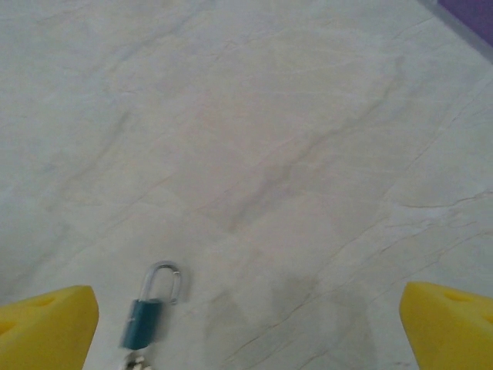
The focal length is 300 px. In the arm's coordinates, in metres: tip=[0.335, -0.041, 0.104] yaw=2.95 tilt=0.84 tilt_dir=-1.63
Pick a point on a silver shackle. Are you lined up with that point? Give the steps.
Silver shackle: pixel (166, 280)
Going straight down, the gripper lands at: (270, 301)
Offset right in the image ~ -0.065 m
Offset up in the image ~ 0.013 m
Image right, in the arm's axes = (cos(yaw), sin(yaw)) = (cos(2.95), sin(2.95)) = (-0.982, 0.190)
Image up, in the arm's axes = (-sin(yaw), cos(yaw)) = (-0.190, -0.982)
Move = offset right * image right + offset up * image up = -0.065 * (-0.982, 0.190) + 0.013 * (-0.190, -0.982) = (0.061, -0.025) m
Target = tip + move = (0.335, -0.041) + (0.061, -0.025) = (0.396, -0.066) m
Length of the move = sqrt(0.061**2 + (-0.025)**2) = 0.066 m
Lined up (within 0.02 m)? 0.066 >= 0.02, so no
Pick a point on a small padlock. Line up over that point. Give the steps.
Small padlock: pixel (145, 322)
Going straight down, the gripper lands at: (270, 301)
Offset right in the image ~ -0.072 m
Offset up in the image ~ -0.011 m
Image right, in the arm's axes = (cos(yaw), sin(yaw)) = (cos(2.95), sin(2.95)) = (-0.982, 0.190)
Image up, in the arm's axes = (-sin(yaw), cos(yaw)) = (-0.190, -0.982)
Move = offset right * image right + offset up * image up = -0.072 * (-0.982, 0.190) + (-0.011) * (-0.190, -0.982) = (0.073, -0.003) m
Target = tip + move = (0.335, -0.041) + (0.073, -0.003) = (0.408, -0.044) m
Length of the move = sqrt(0.073**2 + (-0.003)**2) = 0.073 m
Lined up before moving (within 0.02 m)? 0.073 >= 0.02, so no
